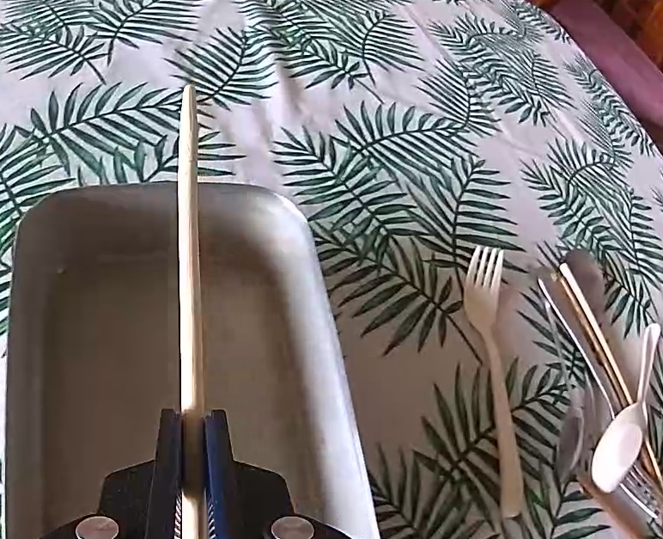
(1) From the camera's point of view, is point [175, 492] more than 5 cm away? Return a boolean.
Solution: True
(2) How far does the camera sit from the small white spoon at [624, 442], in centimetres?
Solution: 27 cm.
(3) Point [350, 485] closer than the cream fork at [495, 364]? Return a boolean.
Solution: True
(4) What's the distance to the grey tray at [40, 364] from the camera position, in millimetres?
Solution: 197 mm.
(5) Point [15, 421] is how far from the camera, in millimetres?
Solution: 153 mm.
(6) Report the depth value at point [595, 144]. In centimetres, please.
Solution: 50 cm.
